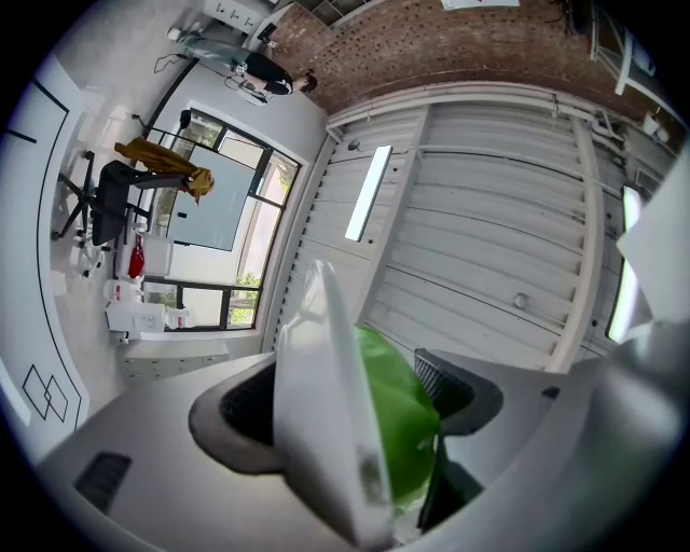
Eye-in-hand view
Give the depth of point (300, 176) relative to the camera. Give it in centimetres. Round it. about 272 centimetres
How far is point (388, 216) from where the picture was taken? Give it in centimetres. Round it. about 161 centimetres
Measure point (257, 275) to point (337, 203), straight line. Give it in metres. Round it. about 2.02 metres
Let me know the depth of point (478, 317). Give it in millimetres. about 1180 millimetres
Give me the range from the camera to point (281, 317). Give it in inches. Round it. about 120 inches
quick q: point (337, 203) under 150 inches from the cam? yes
